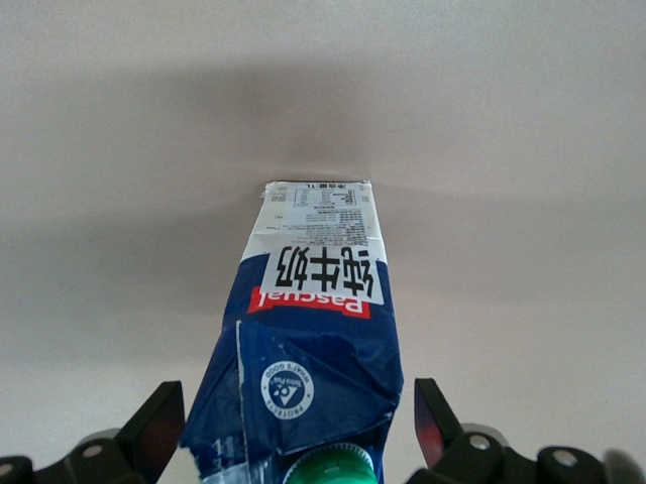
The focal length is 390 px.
- Is a carton in the frame?
- Yes
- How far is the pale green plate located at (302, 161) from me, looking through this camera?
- Not in this picture
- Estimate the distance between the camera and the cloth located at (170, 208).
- Not in frame
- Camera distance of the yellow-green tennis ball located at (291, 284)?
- No yellow-green tennis ball in view
